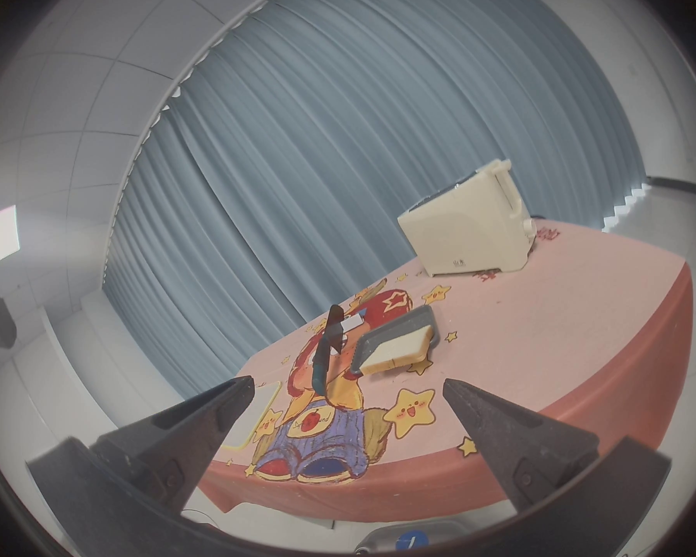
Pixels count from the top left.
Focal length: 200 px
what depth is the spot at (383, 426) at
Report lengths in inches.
The camera is 7.7 in from the spot at (383, 426).

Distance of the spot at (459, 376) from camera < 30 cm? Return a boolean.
true

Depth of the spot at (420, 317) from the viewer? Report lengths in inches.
Roughly 13.2 in from the viewpoint.

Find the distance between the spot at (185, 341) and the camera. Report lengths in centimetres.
Close to 176.8 cm.

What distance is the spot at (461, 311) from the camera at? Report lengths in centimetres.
It's 27.9 cm away.

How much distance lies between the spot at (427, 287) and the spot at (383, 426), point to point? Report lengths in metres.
Roughly 0.299 m.

